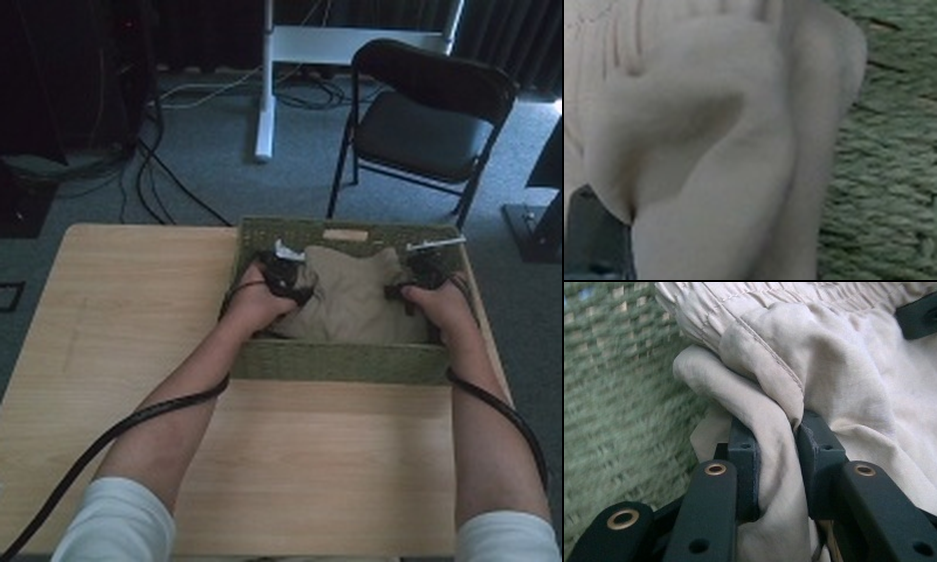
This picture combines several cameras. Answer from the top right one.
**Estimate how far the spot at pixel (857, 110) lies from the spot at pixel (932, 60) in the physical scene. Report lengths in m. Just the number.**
0.021

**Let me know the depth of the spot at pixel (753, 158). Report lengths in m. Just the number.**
0.070

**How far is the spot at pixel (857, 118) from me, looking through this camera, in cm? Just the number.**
14.9

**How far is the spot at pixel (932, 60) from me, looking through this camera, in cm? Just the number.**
15.4

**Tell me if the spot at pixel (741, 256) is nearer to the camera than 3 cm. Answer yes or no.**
No

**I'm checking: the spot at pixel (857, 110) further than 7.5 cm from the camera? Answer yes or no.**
Yes

